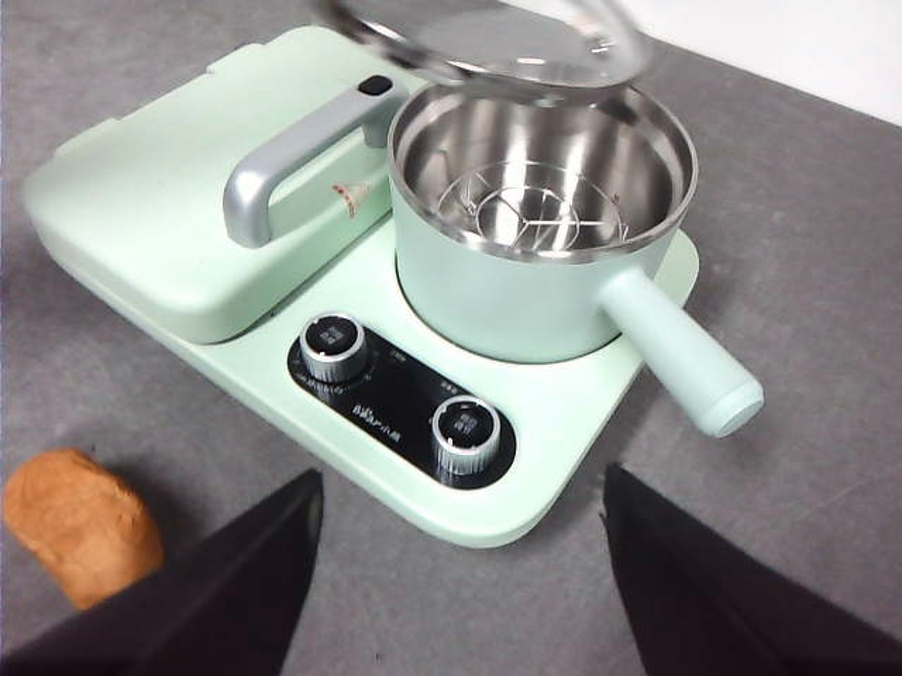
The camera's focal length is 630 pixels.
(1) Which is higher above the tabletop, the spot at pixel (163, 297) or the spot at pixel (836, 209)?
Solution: the spot at pixel (163, 297)
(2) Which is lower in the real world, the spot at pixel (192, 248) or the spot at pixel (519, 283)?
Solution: the spot at pixel (192, 248)
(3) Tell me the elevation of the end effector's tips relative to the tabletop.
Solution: around 22.5 cm
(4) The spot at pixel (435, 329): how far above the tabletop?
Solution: around 5.8 cm
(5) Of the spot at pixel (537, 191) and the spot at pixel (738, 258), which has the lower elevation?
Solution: the spot at pixel (738, 258)
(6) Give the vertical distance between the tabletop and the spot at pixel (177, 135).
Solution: around 8.7 cm
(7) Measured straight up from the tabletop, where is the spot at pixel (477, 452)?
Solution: around 7.1 cm
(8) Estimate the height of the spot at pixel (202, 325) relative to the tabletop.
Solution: around 7.2 cm
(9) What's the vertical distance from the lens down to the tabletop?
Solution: around 34.2 cm
